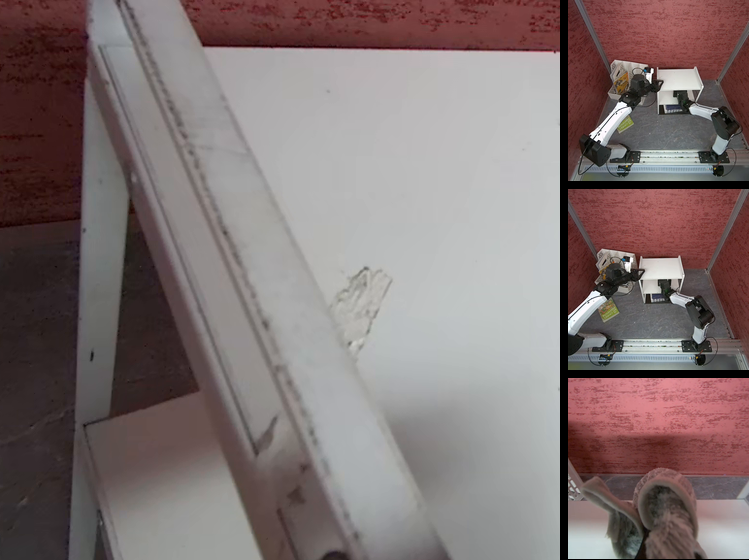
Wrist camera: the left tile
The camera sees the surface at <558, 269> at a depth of 162mm.
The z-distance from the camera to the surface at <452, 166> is 175mm.
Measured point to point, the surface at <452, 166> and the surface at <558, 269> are 39mm apart.
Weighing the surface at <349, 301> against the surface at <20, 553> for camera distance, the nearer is the surface at <349, 301>.
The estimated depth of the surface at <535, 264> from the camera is 162mm.
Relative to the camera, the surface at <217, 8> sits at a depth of 495mm.
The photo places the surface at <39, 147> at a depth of 553mm.
